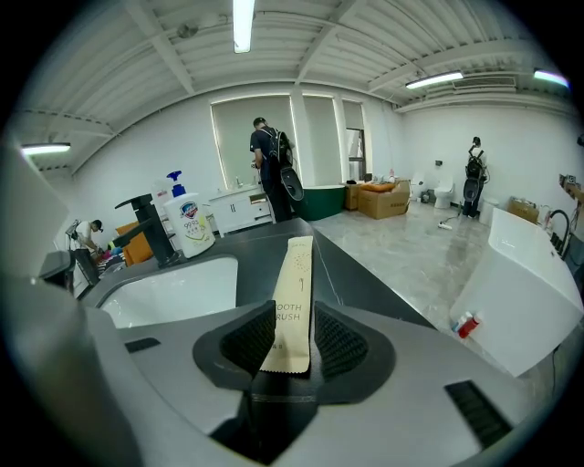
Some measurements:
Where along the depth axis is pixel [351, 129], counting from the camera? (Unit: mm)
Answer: 2879
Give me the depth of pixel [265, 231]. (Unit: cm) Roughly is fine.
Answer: 38
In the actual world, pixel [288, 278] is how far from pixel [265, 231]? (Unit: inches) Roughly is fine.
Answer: 8
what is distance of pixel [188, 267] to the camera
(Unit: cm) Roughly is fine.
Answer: 27
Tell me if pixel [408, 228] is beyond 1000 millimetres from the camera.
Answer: yes
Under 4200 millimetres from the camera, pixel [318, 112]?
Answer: yes
